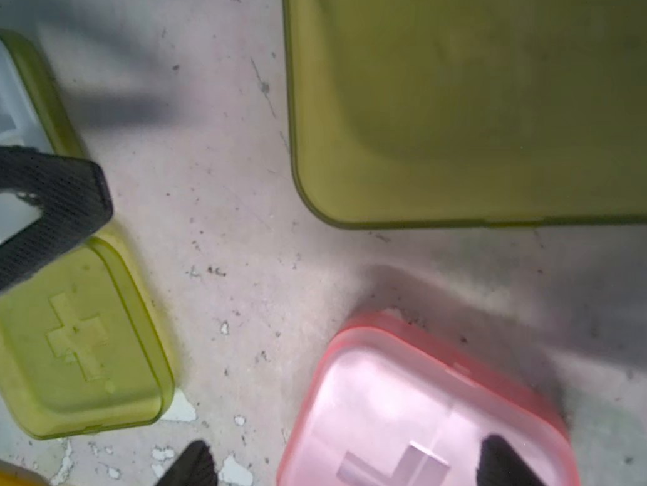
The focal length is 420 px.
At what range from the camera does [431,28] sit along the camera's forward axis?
0.095m

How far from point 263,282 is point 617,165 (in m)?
0.102

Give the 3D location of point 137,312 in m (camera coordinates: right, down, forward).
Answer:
(-0.070, 0.024, 0.163)

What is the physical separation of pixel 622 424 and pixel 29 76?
0.202m

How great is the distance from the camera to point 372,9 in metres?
0.099

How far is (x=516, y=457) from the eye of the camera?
0.282 feet

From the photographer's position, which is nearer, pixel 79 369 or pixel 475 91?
pixel 475 91

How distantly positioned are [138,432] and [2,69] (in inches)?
5.52

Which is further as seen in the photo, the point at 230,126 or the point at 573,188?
the point at 230,126

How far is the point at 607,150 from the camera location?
93 millimetres

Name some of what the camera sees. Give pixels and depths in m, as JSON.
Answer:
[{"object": "closed pink pillbox", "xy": [379, 406], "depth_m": 0.117}]

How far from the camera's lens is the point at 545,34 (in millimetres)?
88

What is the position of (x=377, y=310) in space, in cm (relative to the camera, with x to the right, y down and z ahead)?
(1.6, 1.9, 12.8)

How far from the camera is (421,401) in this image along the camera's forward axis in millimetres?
112

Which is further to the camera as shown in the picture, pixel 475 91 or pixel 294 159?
pixel 294 159

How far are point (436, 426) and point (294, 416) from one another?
59 mm

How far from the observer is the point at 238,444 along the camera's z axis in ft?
0.553

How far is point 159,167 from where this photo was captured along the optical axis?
0.142 metres
